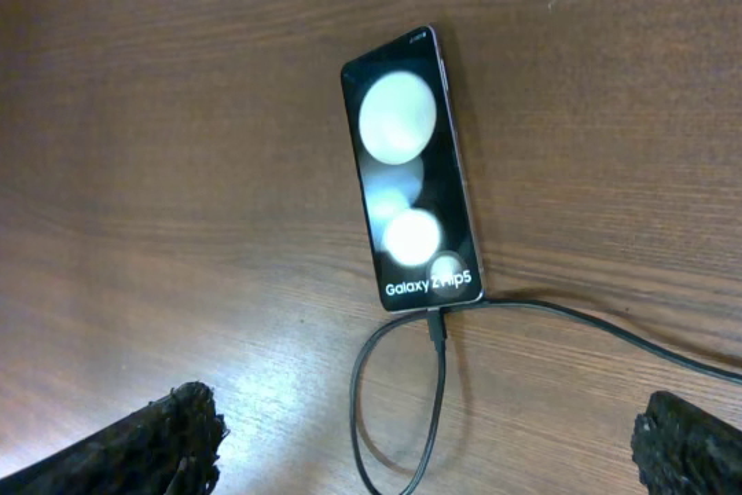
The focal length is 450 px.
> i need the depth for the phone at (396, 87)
27.3 centimeters
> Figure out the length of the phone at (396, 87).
16.3 centimeters
